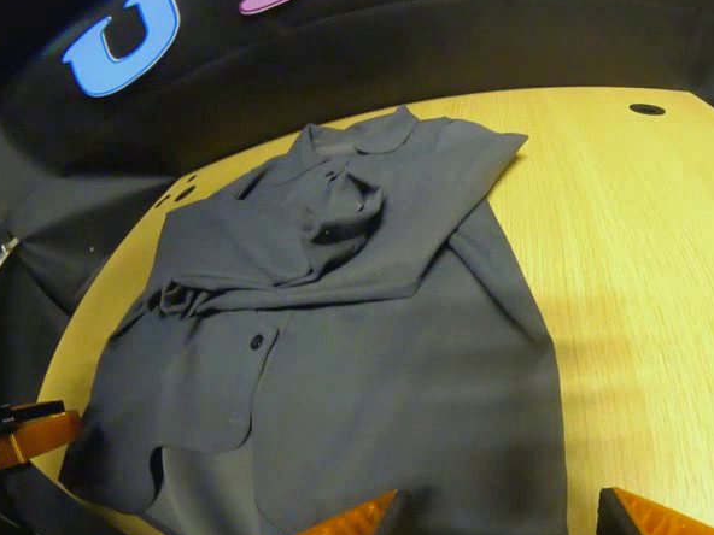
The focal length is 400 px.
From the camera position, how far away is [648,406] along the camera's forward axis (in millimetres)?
150

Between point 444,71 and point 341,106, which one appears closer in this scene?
point 444,71

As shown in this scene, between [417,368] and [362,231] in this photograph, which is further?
[362,231]

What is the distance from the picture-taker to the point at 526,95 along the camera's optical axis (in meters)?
0.577

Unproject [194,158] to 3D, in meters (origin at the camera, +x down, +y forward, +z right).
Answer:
(-0.308, 0.857, -0.415)

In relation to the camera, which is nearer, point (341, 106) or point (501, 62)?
point (501, 62)

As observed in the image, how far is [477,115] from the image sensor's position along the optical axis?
0.554m

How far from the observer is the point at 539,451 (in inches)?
6.20

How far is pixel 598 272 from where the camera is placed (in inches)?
9.23

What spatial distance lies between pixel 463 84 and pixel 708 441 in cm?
70.3

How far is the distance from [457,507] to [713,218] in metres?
0.333

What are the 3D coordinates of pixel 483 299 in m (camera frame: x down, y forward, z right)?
(0.024, 0.253, 0.085)

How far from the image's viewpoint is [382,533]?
9.8cm

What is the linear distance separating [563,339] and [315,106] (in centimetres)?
68.9

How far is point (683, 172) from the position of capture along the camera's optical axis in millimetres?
291

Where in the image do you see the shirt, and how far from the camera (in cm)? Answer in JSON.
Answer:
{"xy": [445, 391], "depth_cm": 20.9}

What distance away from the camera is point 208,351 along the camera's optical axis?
325mm

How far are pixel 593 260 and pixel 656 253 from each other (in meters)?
0.053
